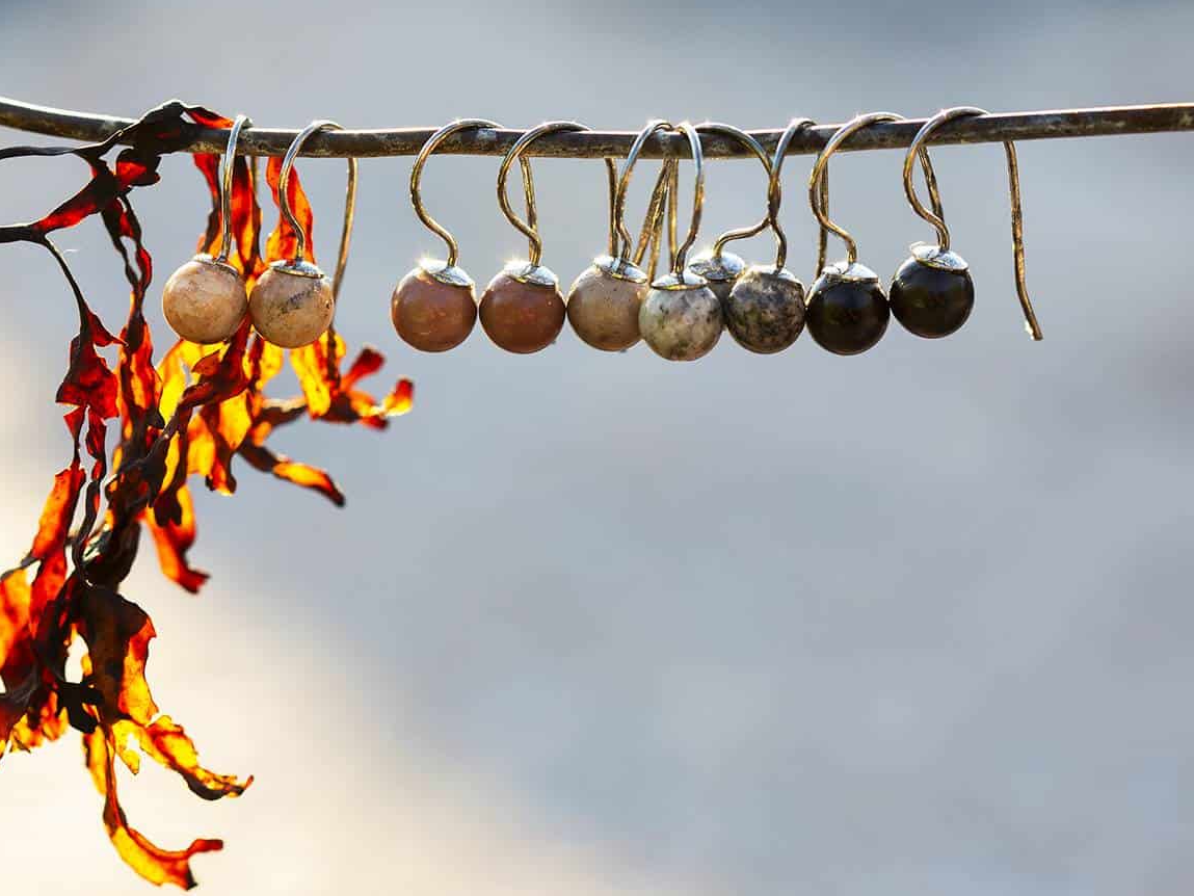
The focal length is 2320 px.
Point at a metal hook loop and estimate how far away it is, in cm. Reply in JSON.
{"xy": [937, 208], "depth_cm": 22.3}
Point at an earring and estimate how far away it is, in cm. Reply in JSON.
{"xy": [851, 280], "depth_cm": 22.1}
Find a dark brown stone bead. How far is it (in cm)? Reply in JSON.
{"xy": [432, 311], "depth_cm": 22.5}
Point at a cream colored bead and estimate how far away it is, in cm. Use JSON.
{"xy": [681, 318], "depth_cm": 21.6}
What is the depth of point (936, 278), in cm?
22.2
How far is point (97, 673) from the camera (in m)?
0.223
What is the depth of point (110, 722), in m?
0.227
